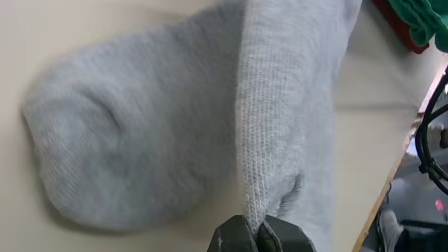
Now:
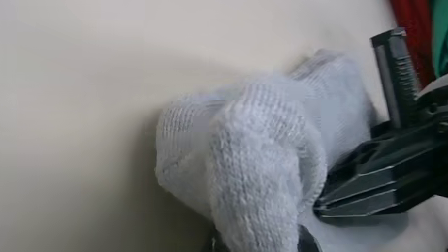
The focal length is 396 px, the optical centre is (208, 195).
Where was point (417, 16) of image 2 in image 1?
out of view
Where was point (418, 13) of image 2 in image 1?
out of view
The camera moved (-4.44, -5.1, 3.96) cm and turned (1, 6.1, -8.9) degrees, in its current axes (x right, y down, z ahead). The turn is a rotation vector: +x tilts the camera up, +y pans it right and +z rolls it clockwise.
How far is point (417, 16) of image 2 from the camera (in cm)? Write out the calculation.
Same point in image 1: out of view, so can't triangulate
Depth ~ 31.9 cm
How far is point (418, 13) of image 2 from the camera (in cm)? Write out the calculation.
Same point in image 1: out of view, so can't triangulate
Depth ~ 31.7 cm
